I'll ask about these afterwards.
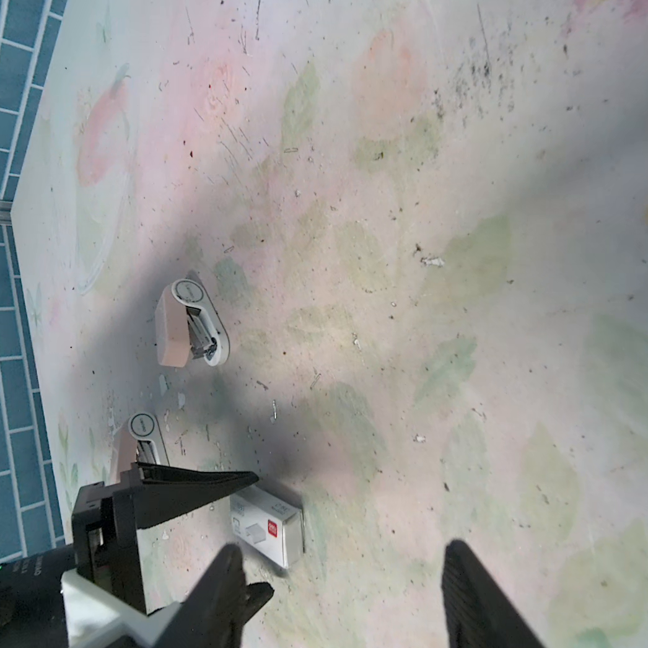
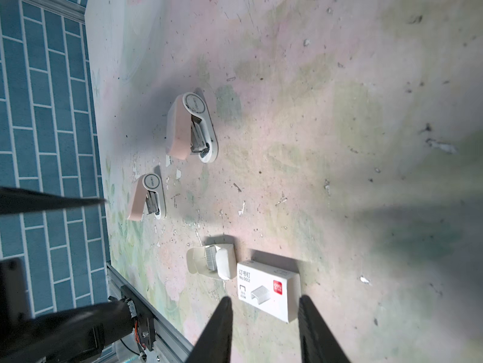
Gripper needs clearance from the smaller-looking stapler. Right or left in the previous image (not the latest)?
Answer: Right.
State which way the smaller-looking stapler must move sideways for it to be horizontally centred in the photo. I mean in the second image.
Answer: Right.
